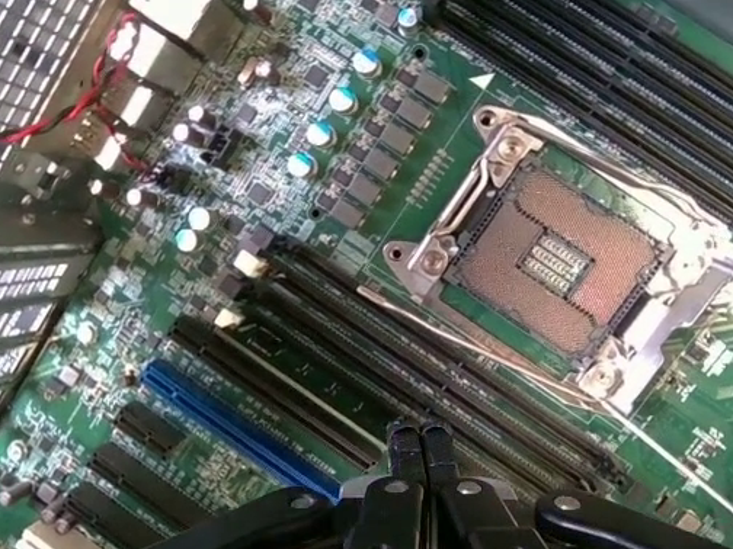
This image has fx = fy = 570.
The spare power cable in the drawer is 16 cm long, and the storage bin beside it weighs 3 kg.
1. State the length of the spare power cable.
The spare power cable is 16 cm long.
2. I want to know how far the point at (9, 102) is from the camera. A rough figure will do.
About 0.17 m.
3. Under 0.094 m from the camera, the point at (135, 28)? True or false?
False.
4. Report the depth value at the point at (320, 440). A rough figure will do.
About 0.20 m.
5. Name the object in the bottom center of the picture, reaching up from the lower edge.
black robot gripper
6. Along the viewing direction, how far away is the open processor socket near (553, 254)? A rough figure will do.
About 0.20 m.
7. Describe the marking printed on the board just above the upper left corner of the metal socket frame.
small white triangle
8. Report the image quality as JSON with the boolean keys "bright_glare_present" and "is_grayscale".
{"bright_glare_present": true, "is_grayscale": false}
